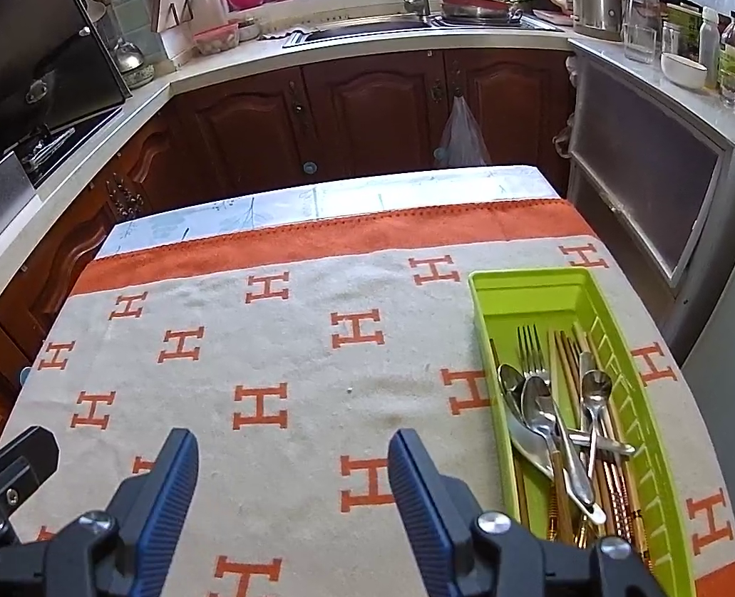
Input: What's the depth of pixel column 540, row 338 in this frame?
Output: Approx. 367 millimetres.
Input: Note to self: check how much farther pixel column 237, row 32 is from the camera than pixel column 8, row 385.
Output: Approx. 758 millimetres.
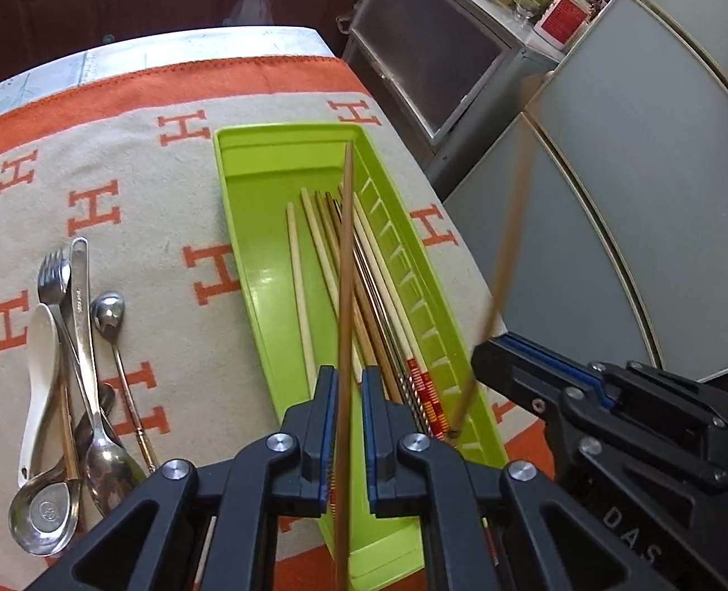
Input: What's the depth of pixel column 303, row 319 in this frame?
Output: Approx. 219 millimetres.
Input: Note to self: check how much farther pixel column 369, row 316 is from the camera than pixel column 315, row 490.
Output: Approx. 163 millimetres.
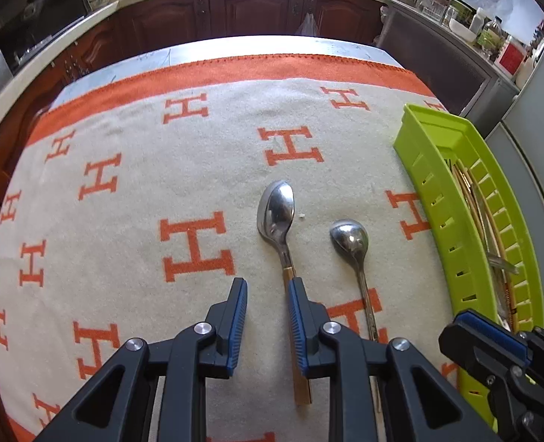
Input: What's the depth of pixel column 245, row 274 in this frame?
Output: Approx. 139 millimetres.
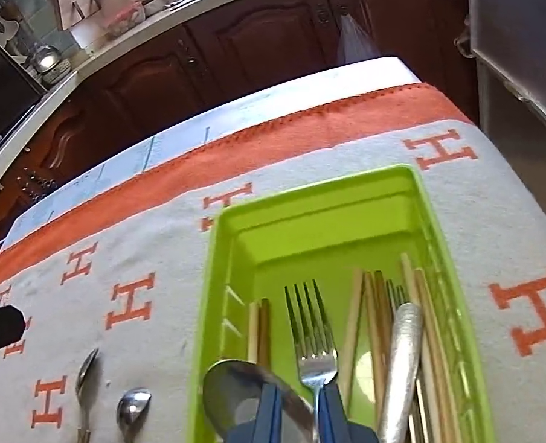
Input: What's the depth of pixel column 307, row 285 in this frame?
Output: Approx. 215 millimetres.
